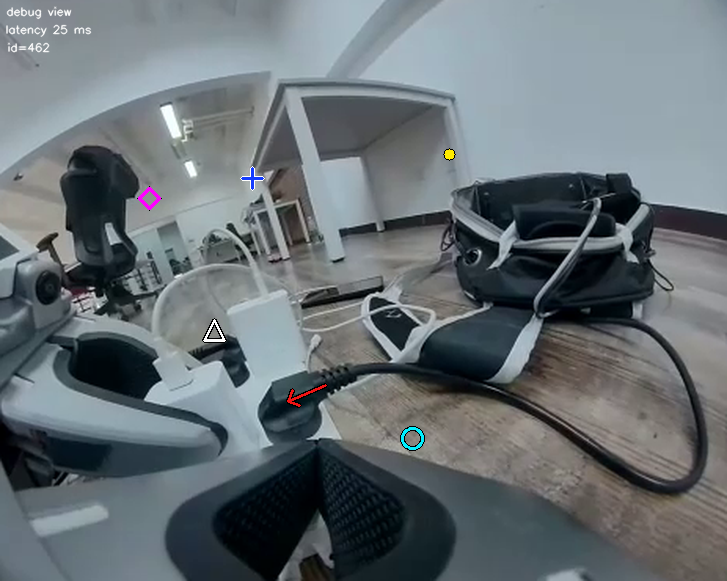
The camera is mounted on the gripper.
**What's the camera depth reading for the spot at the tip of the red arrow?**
0.11 m.

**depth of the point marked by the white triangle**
0.46 m.

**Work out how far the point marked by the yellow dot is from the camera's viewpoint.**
1.41 m.

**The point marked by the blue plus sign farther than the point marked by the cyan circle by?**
4.95 m.

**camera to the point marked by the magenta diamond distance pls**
4.30 m.

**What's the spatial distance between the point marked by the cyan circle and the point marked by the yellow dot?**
1.67 m.

